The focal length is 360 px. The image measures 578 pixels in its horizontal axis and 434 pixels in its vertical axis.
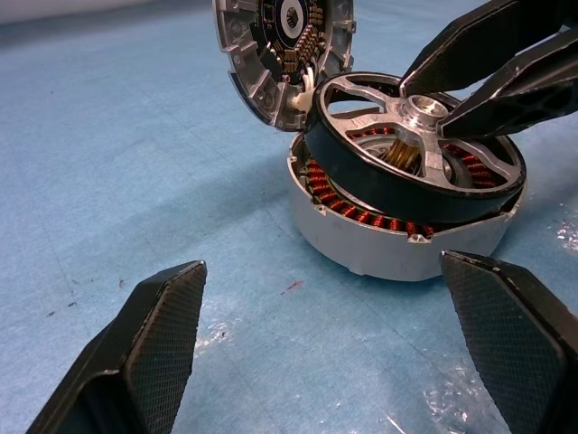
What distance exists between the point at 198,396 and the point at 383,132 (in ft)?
0.368

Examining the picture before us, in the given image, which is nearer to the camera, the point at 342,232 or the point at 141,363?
the point at 141,363

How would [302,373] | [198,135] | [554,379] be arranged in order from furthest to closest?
1. [198,135]
2. [302,373]
3. [554,379]

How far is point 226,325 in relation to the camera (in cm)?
12.7

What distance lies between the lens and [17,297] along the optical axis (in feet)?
0.449

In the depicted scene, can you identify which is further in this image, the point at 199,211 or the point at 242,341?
the point at 199,211

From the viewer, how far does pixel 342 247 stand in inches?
5.02

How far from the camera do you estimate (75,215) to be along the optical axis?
17.0cm

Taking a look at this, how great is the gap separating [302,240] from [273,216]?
2.0 cm

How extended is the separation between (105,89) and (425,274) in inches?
10.26

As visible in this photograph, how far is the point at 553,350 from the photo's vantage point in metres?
0.061

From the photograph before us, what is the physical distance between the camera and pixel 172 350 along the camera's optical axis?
0.257 feet

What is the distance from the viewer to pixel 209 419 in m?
0.104

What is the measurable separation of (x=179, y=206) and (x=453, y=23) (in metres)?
0.148

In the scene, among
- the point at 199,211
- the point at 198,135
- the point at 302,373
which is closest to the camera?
the point at 302,373

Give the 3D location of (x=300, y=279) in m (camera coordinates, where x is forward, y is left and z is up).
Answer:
(0.141, -0.004, -0.024)

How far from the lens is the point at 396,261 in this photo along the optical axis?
123 mm

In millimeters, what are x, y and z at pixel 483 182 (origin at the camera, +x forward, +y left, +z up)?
(132, -72, 14)

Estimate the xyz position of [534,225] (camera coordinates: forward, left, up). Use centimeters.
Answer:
(16.4, -11.3, -0.3)

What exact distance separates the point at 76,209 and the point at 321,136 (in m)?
0.127

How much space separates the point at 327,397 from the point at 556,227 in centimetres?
13.4

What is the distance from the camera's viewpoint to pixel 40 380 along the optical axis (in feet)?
0.376

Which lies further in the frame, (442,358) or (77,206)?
(77,206)
